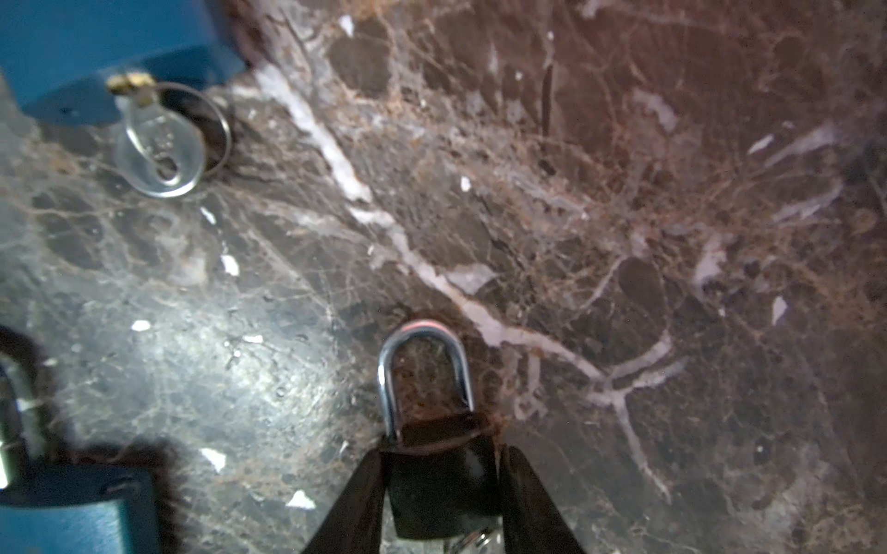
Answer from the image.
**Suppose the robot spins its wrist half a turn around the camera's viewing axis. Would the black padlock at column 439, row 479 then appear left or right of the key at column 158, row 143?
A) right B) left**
B

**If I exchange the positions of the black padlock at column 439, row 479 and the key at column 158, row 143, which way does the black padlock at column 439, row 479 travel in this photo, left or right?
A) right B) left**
B

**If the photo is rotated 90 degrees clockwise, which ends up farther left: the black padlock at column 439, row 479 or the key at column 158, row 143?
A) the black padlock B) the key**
A

